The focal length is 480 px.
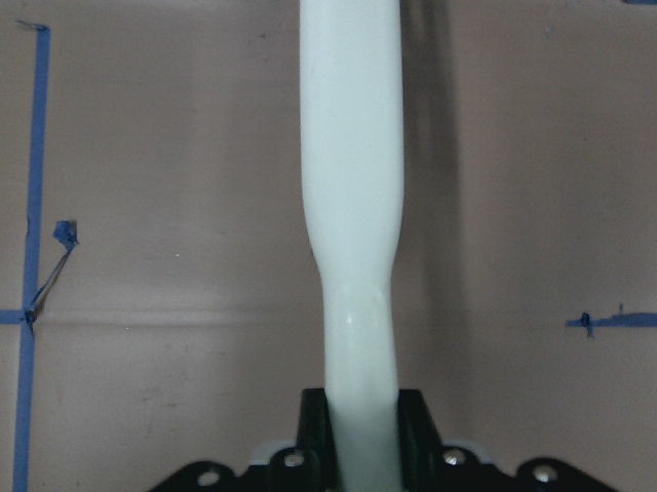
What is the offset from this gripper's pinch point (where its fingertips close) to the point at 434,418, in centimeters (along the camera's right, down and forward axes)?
(5.9, 6.0, 16.7)

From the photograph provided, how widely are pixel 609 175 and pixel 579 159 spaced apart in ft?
0.080

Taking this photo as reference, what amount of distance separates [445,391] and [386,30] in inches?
9.53

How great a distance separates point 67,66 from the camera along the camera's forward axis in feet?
1.141

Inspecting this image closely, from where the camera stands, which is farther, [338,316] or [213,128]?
[213,128]

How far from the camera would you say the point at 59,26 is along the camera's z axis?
1.150 ft

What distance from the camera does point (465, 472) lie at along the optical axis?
0.354ft

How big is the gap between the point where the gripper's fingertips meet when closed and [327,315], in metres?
0.037

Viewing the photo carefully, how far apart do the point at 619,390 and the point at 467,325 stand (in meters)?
0.115

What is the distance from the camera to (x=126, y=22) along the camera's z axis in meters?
0.351

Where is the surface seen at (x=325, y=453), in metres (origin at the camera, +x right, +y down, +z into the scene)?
(-0.001, 0.057, 0.132)

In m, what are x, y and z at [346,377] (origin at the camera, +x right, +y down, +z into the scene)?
(0.005, 0.042, 0.153)

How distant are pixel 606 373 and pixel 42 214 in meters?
0.412

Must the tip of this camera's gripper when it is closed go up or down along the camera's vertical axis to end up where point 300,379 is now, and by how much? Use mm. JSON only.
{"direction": "down", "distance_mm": 34}

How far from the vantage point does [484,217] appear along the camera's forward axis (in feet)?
1.119

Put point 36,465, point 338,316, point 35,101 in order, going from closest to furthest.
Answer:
point 338,316, point 36,465, point 35,101

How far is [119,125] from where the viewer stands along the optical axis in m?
0.344

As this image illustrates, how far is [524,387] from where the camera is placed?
33.0cm

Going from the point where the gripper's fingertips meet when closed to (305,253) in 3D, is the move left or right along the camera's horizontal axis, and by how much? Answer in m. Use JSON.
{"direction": "left", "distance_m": 0.031}

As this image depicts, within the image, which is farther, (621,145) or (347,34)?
(621,145)

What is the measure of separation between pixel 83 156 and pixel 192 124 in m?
0.081

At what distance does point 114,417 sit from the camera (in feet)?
1.067

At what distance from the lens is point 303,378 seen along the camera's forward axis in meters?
0.329

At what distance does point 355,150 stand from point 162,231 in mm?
212

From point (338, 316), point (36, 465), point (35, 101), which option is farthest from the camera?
point (35, 101)

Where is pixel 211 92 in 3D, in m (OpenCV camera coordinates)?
(-0.087, -0.113, 0.347)

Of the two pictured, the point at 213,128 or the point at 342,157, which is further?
the point at 213,128
